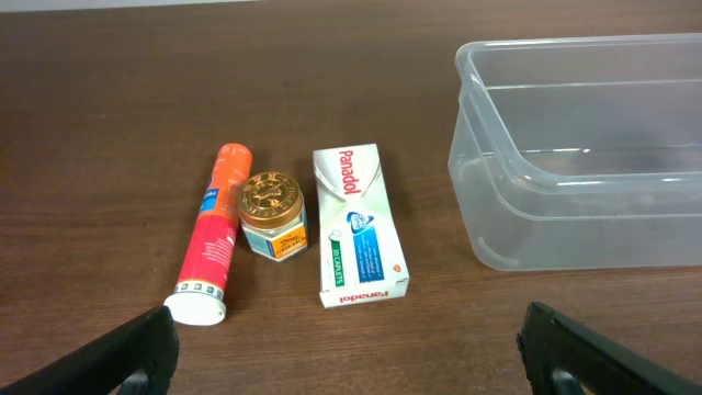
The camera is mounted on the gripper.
### Estimate the left/right move needed to align the gripper with the container at pixel column 576, row 158. Report lengths in centimeters. Roughly is fine. Digits only. Positive means right.
20

### fingertips to the container at pixel column 576, row 158, forward component along the tool axis only? Report lengths in centimeters. Roughly is fine. Digits only.
22

